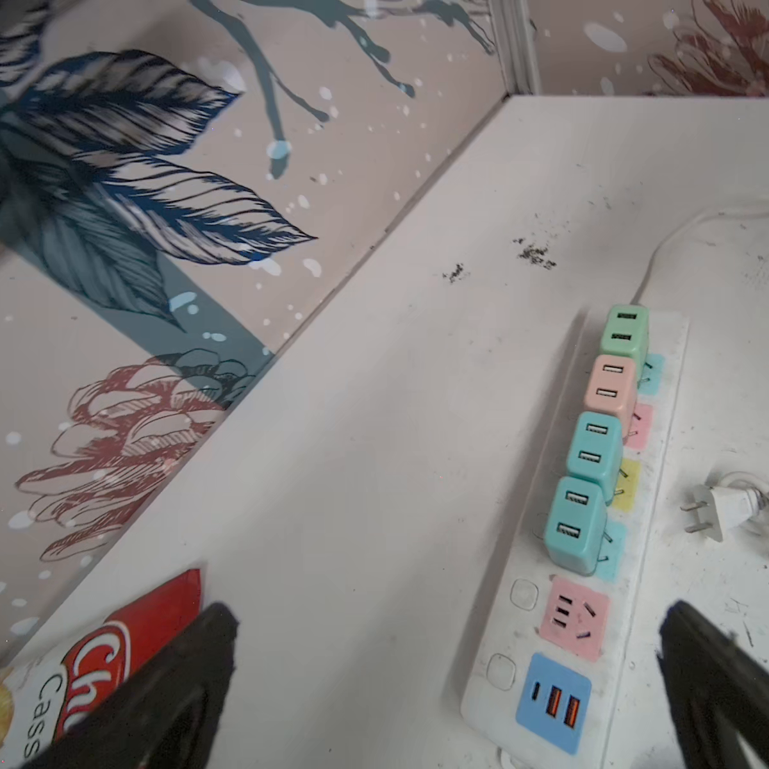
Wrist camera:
Q1. To line up with the blue socket block at pixel [552, 706], should the gripper sidestep left or right?
A1. right

Q2. Vertical direction only, in the image: which way is the blue socket block at pixel [552, 706] from the teal plug at pixel [578, 508], up or down?
A2. down

Q3. From the teal plug at pixel [578, 508], is the gripper toward the left or right edge of the image?
A3. left

Q4. Moving left or right — which one takes the gripper away from the white power strip at pixel [501, 684]?
A4. left

Q5. Does the teal plug at pixel [578, 508] need to move down or up in the image so that it reaches the white power strip at pixel [501, 684]?
A5. down

